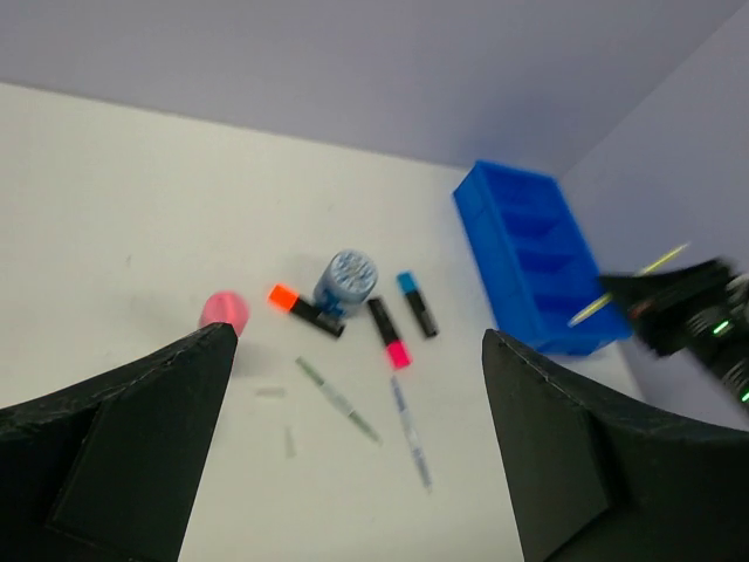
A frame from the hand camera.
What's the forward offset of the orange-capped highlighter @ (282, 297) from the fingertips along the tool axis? 27.6 cm
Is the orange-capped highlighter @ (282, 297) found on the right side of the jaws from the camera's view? No
